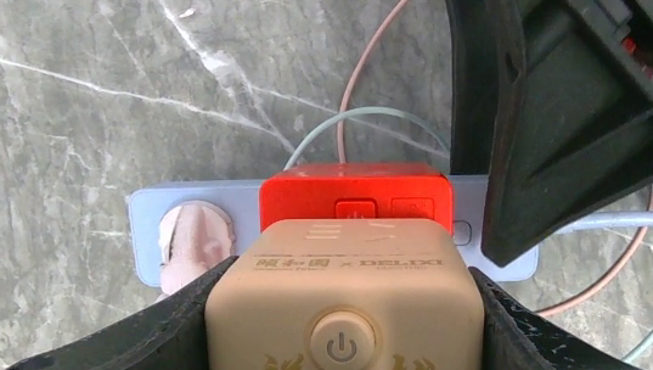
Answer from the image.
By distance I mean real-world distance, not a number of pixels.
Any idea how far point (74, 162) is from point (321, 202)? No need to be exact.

19 cm

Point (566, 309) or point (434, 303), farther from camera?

point (566, 309)

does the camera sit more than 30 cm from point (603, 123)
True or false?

false

